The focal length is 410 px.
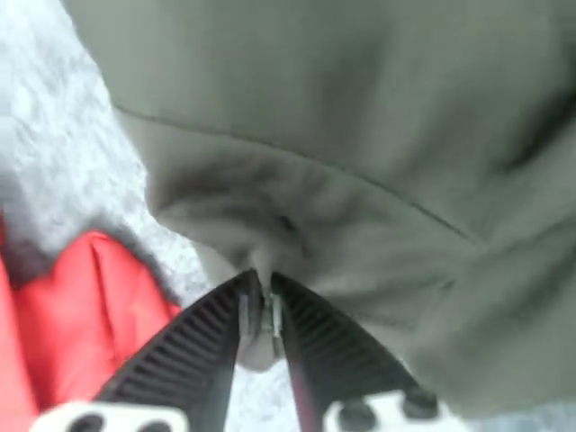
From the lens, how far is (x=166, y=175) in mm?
127

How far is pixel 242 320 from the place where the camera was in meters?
0.117

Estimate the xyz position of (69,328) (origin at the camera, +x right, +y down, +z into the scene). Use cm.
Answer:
(-6.6, 3.7, 13.0)

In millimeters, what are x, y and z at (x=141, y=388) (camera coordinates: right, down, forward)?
(-28, 35, 83)

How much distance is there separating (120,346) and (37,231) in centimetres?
4.5

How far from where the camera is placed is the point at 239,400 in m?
0.162

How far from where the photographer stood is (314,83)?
12.3cm

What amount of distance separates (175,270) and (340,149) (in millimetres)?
68

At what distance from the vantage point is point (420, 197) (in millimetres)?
140

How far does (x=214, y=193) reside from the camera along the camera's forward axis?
0.436ft

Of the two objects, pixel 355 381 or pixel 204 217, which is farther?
pixel 204 217

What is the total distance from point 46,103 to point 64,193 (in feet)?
0.089

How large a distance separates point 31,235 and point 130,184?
3.5 centimetres

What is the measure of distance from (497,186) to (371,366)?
85 millimetres

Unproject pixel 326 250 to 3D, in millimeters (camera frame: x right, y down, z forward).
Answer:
(17, 13, 144)

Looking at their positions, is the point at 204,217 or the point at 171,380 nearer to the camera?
the point at 171,380

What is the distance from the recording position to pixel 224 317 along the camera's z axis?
106 millimetres

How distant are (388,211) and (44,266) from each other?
11.6 cm

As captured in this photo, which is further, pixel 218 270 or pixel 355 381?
pixel 218 270

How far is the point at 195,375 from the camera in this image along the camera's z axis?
0.088 m

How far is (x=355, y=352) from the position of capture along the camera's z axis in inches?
3.67
